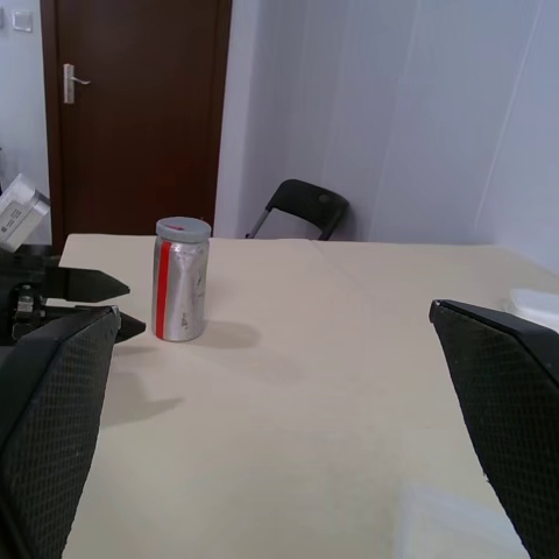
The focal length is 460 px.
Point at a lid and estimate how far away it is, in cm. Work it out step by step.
Position in the image: (183, 230)
Edges: (156, 226), (210, 232)
Size in pixels = sqrt((210 - 156)^2 + (232 - 226)^2) = 54 px
True size: about 4.8 cm
Depth = focal length * true size / size in pixels = 460 * 4.8 / 54 = 40.9 cm
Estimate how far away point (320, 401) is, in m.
0.377
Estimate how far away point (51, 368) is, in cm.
6.9
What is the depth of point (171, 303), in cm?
41.8
